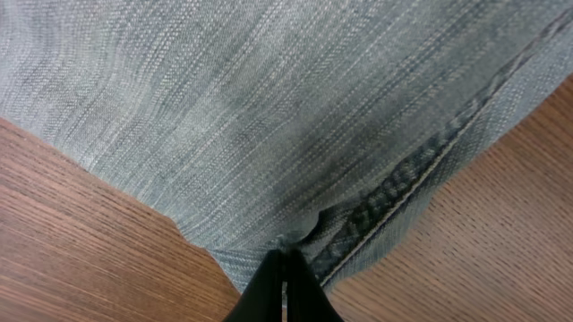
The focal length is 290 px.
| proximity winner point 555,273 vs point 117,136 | point 117,136 |
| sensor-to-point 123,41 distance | 7.0 cm |
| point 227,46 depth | 6.8 cm |
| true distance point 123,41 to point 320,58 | 4.8 cm |
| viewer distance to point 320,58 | 6.7 cm |
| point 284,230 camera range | 8.5 cm |
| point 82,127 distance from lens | 8.2 cm |
